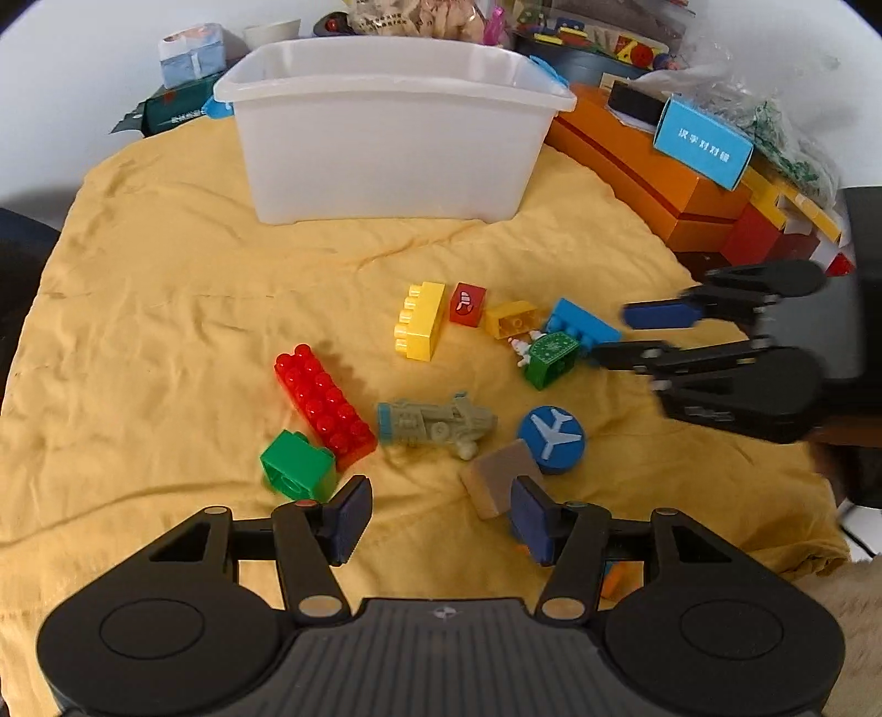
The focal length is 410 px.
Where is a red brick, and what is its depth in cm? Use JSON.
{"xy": [322, 405], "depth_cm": 21.1}
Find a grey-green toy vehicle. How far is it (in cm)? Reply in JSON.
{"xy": [436, 426], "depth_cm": 21.3}
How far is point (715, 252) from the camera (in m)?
0.422
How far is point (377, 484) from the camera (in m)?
0.207
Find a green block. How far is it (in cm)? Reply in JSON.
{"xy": [298, 465], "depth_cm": 17.8}
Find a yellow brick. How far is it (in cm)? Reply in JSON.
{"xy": [419, 319], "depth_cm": 24.6}
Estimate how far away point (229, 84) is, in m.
0.201
